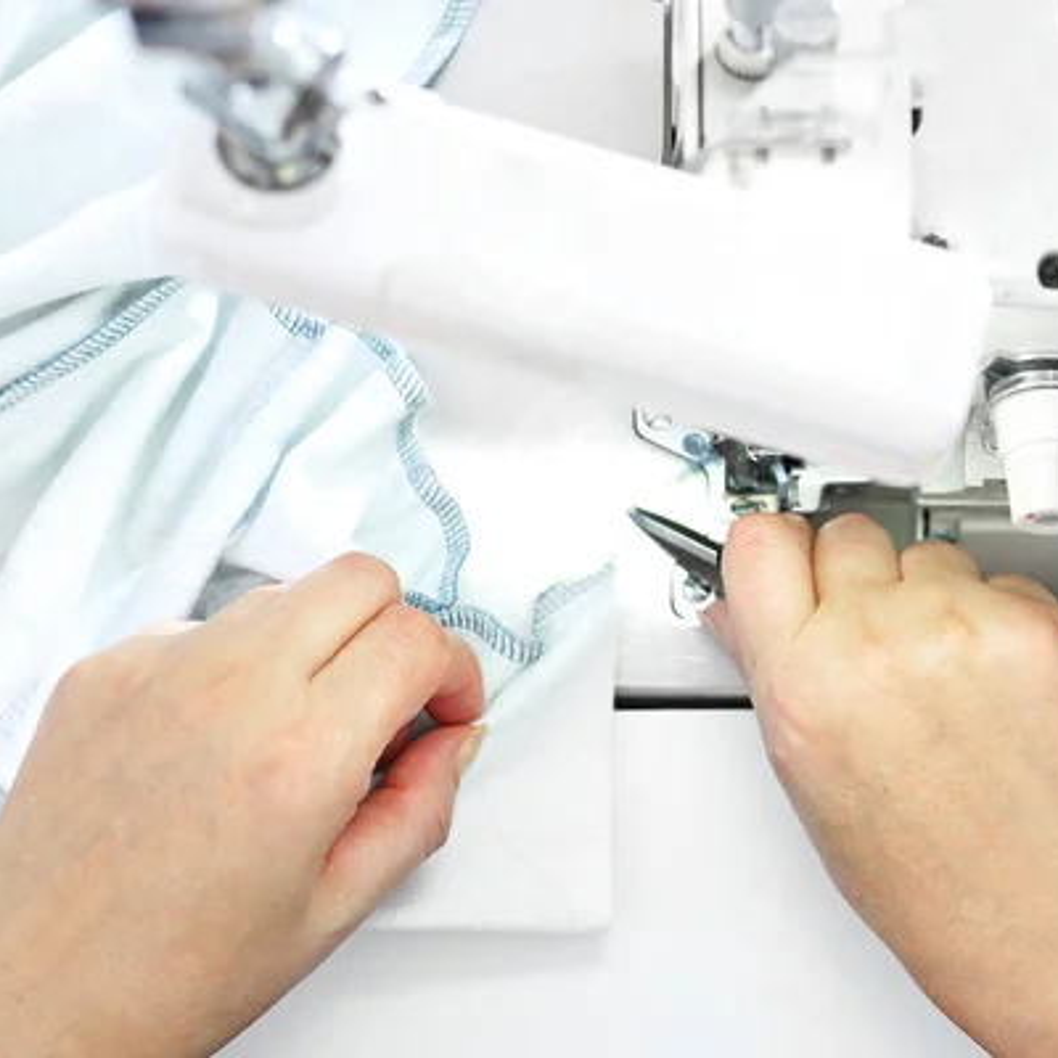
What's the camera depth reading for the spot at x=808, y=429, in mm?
Somewhere near 531 mm.
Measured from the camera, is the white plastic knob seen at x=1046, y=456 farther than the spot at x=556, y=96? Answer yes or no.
no
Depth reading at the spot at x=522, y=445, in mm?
The camera is 706 mm from the spot at x=522, y=445.
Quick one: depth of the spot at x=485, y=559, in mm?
Roughly 694 mm.
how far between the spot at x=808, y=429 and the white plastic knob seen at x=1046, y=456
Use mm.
I'd say 112 mm.
